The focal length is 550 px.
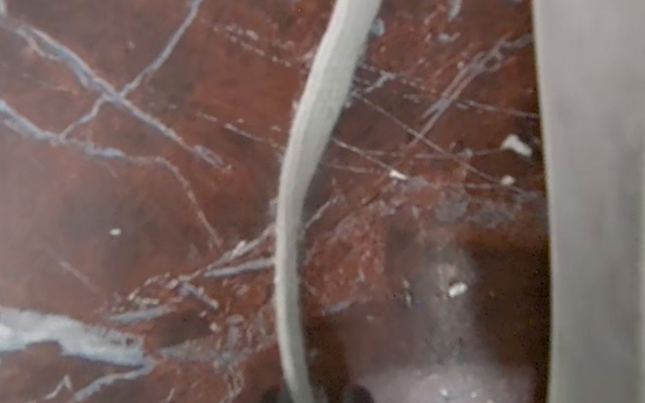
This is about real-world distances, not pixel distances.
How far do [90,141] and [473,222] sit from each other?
0.06m

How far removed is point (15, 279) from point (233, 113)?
47 mm

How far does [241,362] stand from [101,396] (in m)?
0.03

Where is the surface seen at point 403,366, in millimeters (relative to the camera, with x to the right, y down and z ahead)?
(14, 27, 105)

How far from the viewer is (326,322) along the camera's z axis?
101 mm

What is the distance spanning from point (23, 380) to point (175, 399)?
0.03 meters

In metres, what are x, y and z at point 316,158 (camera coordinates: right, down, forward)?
(-0.001, -0.007, 0.089)

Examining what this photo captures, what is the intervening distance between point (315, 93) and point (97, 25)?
3.5 centimetres

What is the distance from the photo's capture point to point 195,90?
8.4 centimetres

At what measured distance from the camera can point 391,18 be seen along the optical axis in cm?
8.1

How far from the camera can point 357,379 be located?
0.11m

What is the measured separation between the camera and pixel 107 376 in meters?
0.10

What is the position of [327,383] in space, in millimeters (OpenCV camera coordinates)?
(1, 30, 106)

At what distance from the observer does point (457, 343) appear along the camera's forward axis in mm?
103

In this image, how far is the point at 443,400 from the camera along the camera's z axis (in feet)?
0.35

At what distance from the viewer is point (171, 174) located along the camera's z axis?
89 mm

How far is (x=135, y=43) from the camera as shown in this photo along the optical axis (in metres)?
0.08

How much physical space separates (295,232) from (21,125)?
0.153 ft
